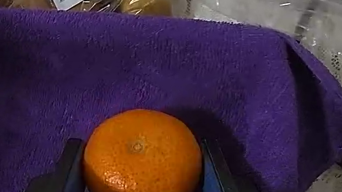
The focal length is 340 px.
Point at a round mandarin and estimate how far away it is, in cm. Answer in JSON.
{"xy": [142, 166], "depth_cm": 9.8}
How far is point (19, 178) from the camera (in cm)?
13.3
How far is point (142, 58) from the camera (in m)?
0.126
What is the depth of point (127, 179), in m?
0.096
